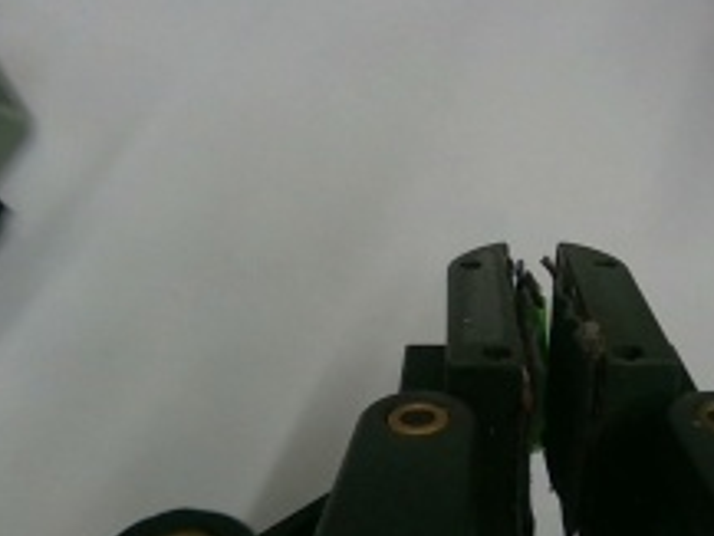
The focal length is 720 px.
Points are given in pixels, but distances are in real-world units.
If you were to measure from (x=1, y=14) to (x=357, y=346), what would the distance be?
126 millimetres

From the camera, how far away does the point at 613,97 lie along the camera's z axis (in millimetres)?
180

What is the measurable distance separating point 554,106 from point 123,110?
10.5 cm

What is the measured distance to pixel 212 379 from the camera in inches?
5.84

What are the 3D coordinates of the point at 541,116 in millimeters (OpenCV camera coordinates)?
(47, -38, 177)

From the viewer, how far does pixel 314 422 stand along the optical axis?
0.144m

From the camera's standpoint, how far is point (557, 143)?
0.174m

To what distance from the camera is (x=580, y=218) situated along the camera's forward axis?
164mm

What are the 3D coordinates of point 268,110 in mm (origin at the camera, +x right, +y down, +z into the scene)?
(-21, -38, 179)

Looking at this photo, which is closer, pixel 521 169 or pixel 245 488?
pixel 245 488

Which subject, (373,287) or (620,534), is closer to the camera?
(620,534)

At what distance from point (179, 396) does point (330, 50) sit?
95 millimetres

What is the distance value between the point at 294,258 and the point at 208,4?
3.09 inches

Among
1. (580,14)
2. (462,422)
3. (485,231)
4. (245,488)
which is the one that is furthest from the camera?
(580,14)

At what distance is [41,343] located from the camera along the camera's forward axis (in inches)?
6.01

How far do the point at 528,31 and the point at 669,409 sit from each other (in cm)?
14.6

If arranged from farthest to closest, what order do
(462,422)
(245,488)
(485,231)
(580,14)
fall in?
(580,14), (485,231), (245,488), (462,422)

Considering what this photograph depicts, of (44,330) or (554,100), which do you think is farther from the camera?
(554,100)

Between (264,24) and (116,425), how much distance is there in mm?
107

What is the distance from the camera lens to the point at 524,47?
188mm

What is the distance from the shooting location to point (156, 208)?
0.547 feet

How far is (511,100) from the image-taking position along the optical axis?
0.591 ft

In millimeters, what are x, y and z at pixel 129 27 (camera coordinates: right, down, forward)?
(-56, -60, 191)
